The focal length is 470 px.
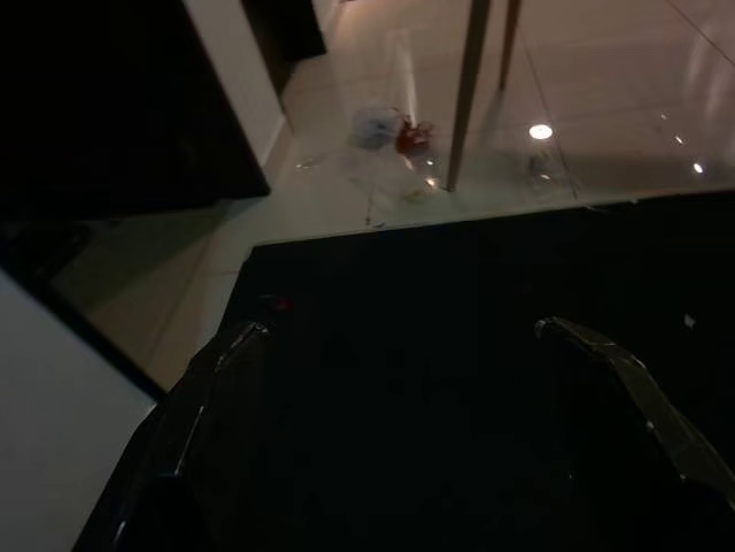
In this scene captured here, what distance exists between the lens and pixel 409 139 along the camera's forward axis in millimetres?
1471

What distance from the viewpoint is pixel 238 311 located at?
114.4 centimetres

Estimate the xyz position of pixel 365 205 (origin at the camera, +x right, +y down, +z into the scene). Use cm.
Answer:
(-1.7, -19.8, 133.0)

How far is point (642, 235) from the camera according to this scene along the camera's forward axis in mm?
1052

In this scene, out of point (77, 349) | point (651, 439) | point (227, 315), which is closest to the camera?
point (651, 439)

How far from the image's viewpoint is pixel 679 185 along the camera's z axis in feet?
3.732

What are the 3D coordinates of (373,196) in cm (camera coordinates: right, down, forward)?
(0.6, -22.8, 135.3)

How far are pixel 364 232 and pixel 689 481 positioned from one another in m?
1.192

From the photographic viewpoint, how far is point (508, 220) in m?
1.173

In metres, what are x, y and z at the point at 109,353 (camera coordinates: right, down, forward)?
(-0.465, 0.139, 0.825)

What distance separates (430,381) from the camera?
908 mm

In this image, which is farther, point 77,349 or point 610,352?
point 77,349

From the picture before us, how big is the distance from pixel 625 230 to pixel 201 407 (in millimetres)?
1175

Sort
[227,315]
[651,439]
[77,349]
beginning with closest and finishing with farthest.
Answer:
[651,439] → [77,349] → [227,315]

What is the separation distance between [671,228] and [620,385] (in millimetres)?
1167

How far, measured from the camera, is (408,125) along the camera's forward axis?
1.522m

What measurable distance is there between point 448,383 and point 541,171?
69.7 cm

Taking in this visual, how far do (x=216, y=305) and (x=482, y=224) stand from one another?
0.701m

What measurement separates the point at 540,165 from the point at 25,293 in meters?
1.205

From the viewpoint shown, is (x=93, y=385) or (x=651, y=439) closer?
(x=651, y=439)

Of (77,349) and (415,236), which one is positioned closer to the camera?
(77,349)

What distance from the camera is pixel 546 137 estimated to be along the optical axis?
1384 mm

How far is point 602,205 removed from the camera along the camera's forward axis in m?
1.141
